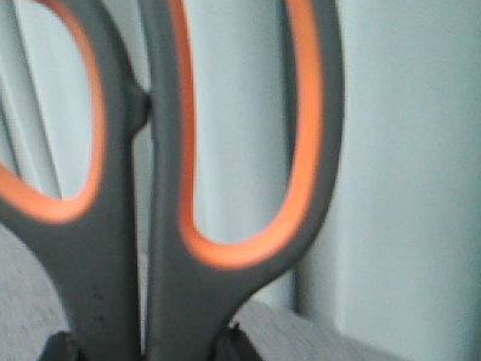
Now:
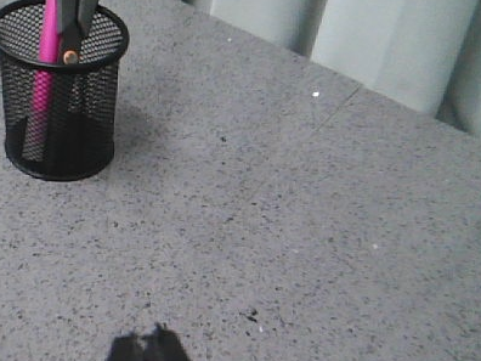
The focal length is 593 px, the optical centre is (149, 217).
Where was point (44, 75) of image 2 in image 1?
out of view
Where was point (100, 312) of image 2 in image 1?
out of view
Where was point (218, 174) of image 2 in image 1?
out of view
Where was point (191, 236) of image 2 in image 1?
out of view
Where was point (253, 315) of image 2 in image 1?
out of view
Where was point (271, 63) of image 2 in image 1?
out of view
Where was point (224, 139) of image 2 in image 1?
out of view
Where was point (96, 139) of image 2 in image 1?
out of view
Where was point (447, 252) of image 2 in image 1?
out of view
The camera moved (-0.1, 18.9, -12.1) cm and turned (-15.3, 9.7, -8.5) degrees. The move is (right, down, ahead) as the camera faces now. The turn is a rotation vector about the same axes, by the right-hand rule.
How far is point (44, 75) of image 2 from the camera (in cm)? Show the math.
In image 1: out of view, so can't triangulate
Estimated depth: about 36.6 cm
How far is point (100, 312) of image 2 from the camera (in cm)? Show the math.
In image 1: out of view, so can't triangulate
Estimated depth: about 35.2 cm
